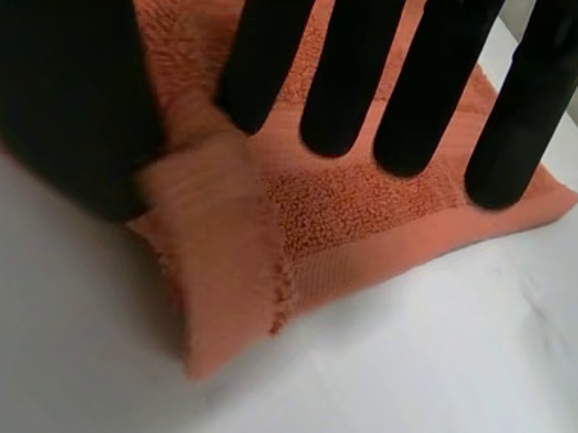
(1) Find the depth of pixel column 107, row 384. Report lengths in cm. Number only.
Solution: 12.0
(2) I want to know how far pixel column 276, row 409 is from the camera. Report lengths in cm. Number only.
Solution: 14.6
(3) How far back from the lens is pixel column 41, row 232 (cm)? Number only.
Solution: 12.9
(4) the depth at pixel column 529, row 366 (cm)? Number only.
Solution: 24.5
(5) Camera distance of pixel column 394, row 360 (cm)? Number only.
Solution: 18.8
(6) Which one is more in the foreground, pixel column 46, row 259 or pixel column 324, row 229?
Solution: pixel column 46, row 259
